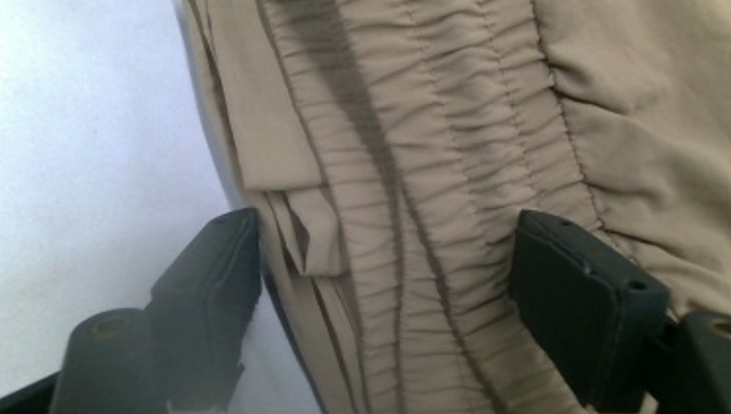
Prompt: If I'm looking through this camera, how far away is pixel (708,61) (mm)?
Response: 104 mm.

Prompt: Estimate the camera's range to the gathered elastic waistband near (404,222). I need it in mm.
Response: 84 mm.

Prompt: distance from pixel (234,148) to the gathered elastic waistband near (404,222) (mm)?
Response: 44 mm.

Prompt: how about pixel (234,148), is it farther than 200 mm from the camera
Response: No.

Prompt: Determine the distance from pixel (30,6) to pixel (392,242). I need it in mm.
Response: 120 mm.

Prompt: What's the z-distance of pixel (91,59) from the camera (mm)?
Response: 113 mm.

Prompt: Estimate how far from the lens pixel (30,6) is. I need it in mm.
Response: 114 mm.

